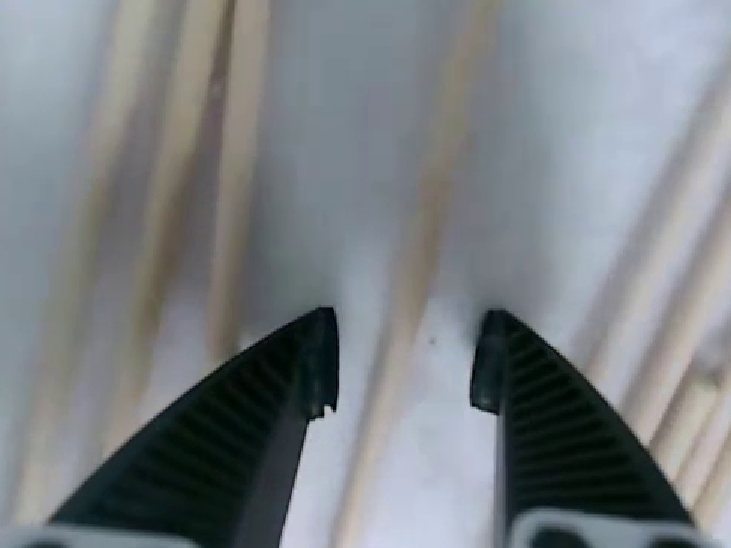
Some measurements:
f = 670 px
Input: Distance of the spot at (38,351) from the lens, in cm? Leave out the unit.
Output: 12.3
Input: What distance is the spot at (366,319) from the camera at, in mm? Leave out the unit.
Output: 126
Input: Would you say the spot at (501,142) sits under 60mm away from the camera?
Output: Nope
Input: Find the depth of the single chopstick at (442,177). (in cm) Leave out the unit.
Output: 11.9
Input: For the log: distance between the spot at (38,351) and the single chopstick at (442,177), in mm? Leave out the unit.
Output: 79
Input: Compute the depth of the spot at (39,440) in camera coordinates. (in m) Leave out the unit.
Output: 0.128
